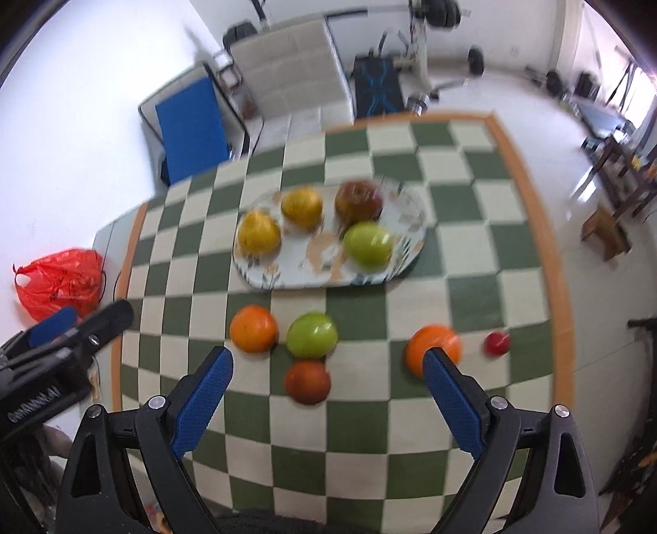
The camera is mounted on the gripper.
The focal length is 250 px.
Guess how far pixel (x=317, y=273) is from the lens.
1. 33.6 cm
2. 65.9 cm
1
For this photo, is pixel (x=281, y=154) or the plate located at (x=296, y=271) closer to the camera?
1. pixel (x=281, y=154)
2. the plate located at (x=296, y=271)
2
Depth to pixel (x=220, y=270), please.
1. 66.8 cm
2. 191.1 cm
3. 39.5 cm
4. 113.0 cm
3
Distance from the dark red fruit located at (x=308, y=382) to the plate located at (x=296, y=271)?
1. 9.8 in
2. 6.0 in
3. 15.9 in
2
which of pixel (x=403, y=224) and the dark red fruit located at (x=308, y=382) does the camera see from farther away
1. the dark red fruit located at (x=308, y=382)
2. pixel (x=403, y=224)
2
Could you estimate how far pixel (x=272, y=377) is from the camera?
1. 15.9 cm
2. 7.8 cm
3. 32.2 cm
3
